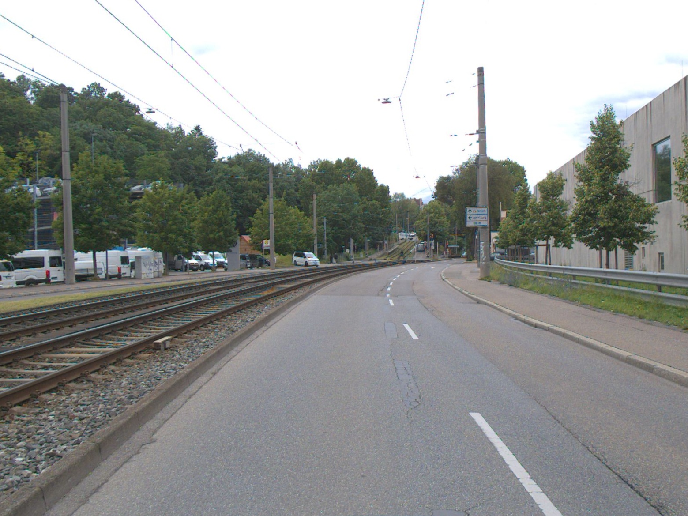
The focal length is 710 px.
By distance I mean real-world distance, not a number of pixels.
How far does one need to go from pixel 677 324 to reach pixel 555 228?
22.4m

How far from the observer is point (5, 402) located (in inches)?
285

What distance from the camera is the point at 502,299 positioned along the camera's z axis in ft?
77.8

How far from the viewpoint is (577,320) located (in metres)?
16.1

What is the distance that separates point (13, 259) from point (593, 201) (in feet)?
94.1

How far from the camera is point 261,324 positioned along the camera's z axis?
48.4ft

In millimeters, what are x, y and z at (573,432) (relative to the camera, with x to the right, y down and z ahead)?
(2080, 1505, 6429)

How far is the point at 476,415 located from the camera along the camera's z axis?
271 inches

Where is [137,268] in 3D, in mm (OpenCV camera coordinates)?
(-14908, 700, 51898)

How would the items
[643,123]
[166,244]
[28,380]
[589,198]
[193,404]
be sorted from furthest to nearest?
1. [166,244]
2. [643,123]
3. [589,198]
4. [28,380]
5. [193,404]

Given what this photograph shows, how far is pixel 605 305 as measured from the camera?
18383mm

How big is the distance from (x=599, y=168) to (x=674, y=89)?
5253 millimetres

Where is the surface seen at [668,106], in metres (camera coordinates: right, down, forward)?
(13.07, -5.84, 28.40)

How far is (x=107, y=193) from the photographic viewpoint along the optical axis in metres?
48.9

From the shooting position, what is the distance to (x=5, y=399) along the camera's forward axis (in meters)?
7.29

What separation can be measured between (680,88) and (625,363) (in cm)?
2005

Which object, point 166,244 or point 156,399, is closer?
point 156,399

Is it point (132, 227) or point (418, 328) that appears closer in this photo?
point (418, 328)

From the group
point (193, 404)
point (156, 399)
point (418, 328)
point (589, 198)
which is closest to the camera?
point (156, 399)

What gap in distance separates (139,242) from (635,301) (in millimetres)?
50151

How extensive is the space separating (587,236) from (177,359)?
801 inches

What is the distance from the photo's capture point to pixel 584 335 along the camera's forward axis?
524 inches
